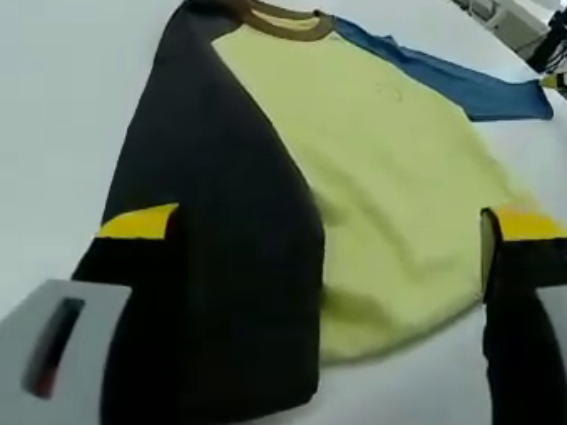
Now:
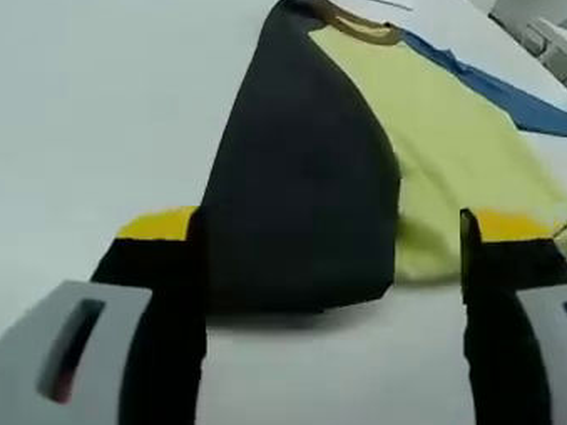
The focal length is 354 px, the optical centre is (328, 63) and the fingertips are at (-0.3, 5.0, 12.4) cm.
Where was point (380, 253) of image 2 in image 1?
[299, 345]
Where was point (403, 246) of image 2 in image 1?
[331, 321]
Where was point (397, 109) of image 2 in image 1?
[322, 125]
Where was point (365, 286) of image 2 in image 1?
[286, 393]
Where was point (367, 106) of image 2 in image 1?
[278, 138]
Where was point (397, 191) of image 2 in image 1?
[320, 250]
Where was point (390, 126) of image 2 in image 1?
[309, 153]
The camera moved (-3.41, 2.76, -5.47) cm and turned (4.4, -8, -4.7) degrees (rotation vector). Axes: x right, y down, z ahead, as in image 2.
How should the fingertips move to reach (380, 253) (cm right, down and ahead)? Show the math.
In image 1: (299, 345)
Lens distortion: too large to triangulate
Depth by eye ≈ 16.4 cm
Right of the camera ≈ 2.7 cm
Down from the camera ≈ 9.9 cm
Offset = (right, down, depth) - fingertips = (2.7, 9.9, 16.4) - (-0.3, 5.0, 12.4) = (3.0, 4.9, 4.0) cm
If I closed now, would that point be between the fingertips? no
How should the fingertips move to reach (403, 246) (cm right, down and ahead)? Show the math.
In image 1: (331, 321)
Lens distortion: too large to triangulate
Depth by eye ≈ 19.3 cm
Right of the camera ≈ 4.6 cm
Down from the camera ≈ 11.2 cm
Offset = (right, down, depth) - fingertips = (4.6, 11.2, 19.3) - (-0.3, 5.0, 12.4) = (4.9, 6.2, 6.9) cm
If I closed now, would that point be between the fingertips? no
